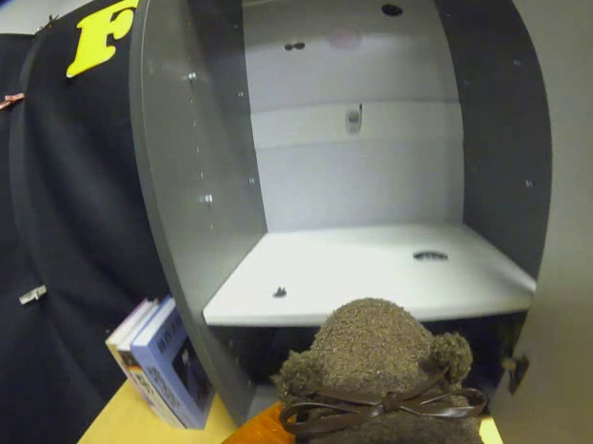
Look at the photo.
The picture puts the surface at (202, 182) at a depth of 31.7 cm.
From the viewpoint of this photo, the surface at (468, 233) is 41.9 cm away.
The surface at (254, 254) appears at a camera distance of 44.2 cm.
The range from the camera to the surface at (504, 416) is 23.2 cm.
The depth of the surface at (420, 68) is 42.4 cm.
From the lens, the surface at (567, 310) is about 17.2 cm away.
